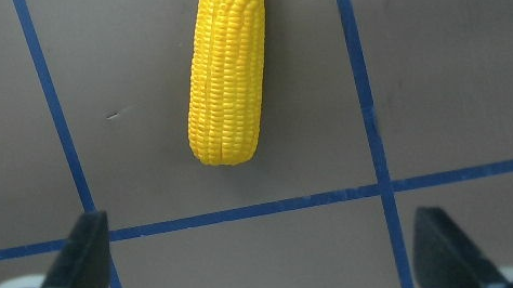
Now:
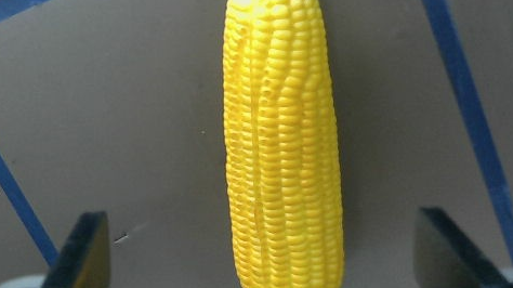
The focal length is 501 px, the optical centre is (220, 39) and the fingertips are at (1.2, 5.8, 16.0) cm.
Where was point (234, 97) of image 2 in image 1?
[203, 11]
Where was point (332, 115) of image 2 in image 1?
[262, 32]
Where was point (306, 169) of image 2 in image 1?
[240, 59]
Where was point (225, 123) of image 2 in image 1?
[195, 30]
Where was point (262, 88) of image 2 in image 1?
[220, 4]
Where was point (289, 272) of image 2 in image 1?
[221, 128]
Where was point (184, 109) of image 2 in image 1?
[170, 26]
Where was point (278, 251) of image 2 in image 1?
[216, 113]
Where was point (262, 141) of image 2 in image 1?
[216, 38]
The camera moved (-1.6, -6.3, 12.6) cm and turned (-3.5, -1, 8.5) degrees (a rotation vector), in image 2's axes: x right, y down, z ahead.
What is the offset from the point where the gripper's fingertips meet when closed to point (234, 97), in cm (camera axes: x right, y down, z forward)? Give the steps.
In image 1: (203, 11)
Lens distortion: small
Corrected for the turn = (203, 11) rotated by (3.5, 1, -8.5) degrees = (205, -18)
Parallax in y = -18 - 97 = -115 px
Pixels from centre = -18 - 39 = -57 px
Depth = (focal length · move down - pixels from centre · move ahead) / parallax = (501 · (-6.3) - (-57) · 12.6) / (-115) = (-3156.3 - (-718.2)) / (-115) = -2438.1 / (-115) = 21.2 cm
Right of the camera = (x - centre x) · depth / focal length = (234 - 220) · 21.2 / 501 = 0.6 cm
Down from the camera = (y - centre y) · depth / focal length = (97 - 39) · 21.2 / 501 = 2.5 cm
From the fingertips = (right, down, depth) - fingertips = (0.6, 2.5, 21.2) - (1.2, 5.8, 16.0) = (-0.6, -3.3, 5.2) cm
Between the fingers? no
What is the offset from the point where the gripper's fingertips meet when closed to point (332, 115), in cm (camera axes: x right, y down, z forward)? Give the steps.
In image 1: (262, 32)
Lens distortion: small
Corrected for the turn = (262, 32) rotated by (3.5, 1, -8.5) degrees = (267, -5)
Parallax in y = -5 - 115 = -120 px
Pixels from centre = -5 - 39 = -44 px
Depth = (focal length · move down - pixels from centre · move ahead) / parallax = (501 · (-6.3) - (-44) · 12.6) / (-120) = (-3156.3 - (-554.4)) / (-120) = -2601.9 / (-120) = 21.7 cm
Right of the camera = (x - centre x) · depth / focal length = (332 - 220) · 21.7 / 501 = 4.9 cm
Down from the camera = (y - centre y) · depth / focal length = (115 - 39) · 21.7 / 501 = 3.3 cm
From the fingertips = (right, down, depth) - fingertips = (4.9, 3.3, 21.7) - (1.2, 5.8, 16.0) = (3.7, -2.5, 5.7) cm
Between the fingers? no
